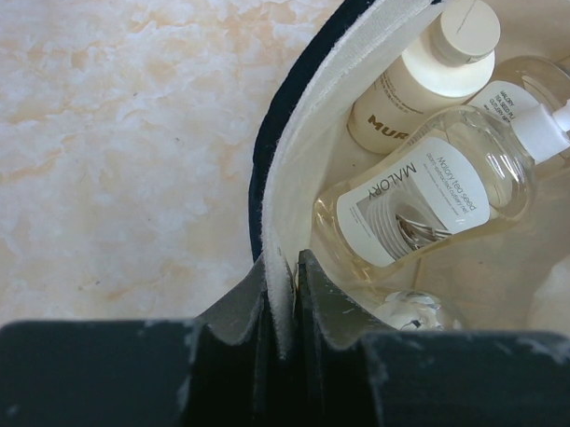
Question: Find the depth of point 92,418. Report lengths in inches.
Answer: 1.2 in

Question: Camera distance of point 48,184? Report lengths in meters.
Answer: 0.321 m

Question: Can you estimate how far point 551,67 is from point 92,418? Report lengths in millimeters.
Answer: 305 mm

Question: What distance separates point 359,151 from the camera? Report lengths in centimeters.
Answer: 34.8 cm

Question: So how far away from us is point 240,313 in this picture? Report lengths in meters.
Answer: 0.087 m

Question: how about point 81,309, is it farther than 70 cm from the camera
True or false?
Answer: false

